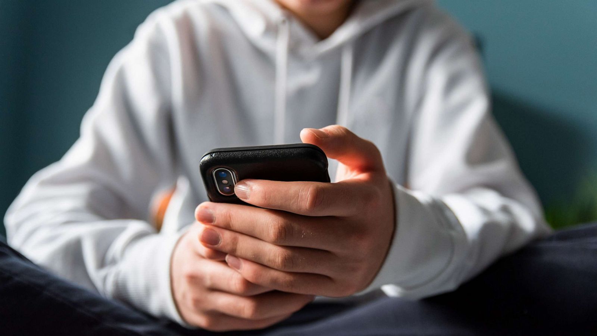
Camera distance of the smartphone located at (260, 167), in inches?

15.0 in

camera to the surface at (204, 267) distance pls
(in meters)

0.448 m

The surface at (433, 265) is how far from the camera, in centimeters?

46.9 cm

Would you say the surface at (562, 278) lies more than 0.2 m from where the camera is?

yes

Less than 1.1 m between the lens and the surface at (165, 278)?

yes

